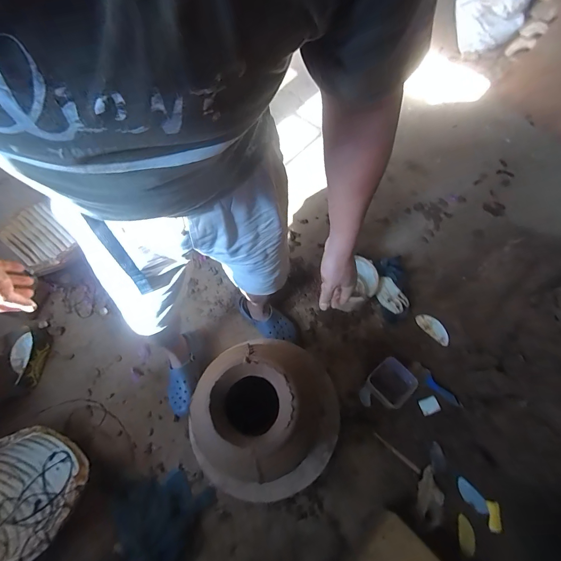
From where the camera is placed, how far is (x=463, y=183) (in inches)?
60.08

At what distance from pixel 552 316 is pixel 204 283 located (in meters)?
1.261

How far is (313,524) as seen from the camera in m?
0.988

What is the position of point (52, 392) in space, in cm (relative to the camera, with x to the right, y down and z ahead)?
(-81.2, 39.8, 117.1)

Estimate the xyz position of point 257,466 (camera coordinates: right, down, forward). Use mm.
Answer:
(-43, 352, 621)

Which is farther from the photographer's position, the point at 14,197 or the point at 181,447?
the point at 14,197

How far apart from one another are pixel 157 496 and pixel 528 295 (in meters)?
1.452

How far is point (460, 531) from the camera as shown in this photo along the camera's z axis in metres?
0.966

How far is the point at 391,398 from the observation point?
1.056 meters

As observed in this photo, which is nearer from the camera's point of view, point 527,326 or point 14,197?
point 527,326

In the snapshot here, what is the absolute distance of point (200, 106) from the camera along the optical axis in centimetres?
21.6

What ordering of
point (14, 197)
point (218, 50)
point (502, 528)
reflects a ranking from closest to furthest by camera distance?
point (218, 50)
point (502, 528)
point (14, 197)

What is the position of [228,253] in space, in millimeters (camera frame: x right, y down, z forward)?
(-98, -52, 619)

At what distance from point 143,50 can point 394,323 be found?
1.216m

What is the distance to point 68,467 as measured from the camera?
103.5 centimetres

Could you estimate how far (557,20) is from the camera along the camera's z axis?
144.9 centimetres

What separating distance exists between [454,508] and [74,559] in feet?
3.748

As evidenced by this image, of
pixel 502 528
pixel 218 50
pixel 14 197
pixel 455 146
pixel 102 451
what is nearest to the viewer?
pixel 218 50

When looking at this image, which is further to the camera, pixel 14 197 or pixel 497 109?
pixel 497 109

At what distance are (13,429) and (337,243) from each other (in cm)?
125.7

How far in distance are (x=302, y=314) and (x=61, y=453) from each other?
35.81 inches

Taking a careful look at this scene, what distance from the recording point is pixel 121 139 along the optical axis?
22.9 centimetres

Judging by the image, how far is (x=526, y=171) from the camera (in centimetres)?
160.2
